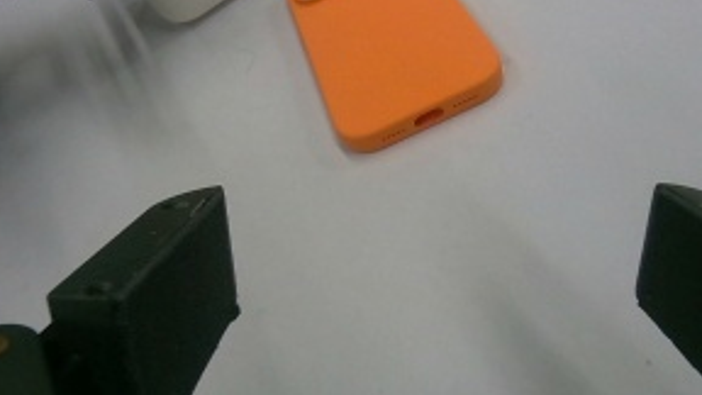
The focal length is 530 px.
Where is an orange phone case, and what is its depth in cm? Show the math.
Location: (393, 35)
Endpoints: (310, 67), (459, 0)
Apparent size = √((459 - 310)² + (67 - 0)²) = 163 px
True size ≈ 7.5 cm
Distance from the camera = focal length × true size / apparent size = 530 × 7.5 / 163 = 24.4 cm
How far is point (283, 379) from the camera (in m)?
0.18
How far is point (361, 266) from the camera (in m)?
0.19
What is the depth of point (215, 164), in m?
0.25
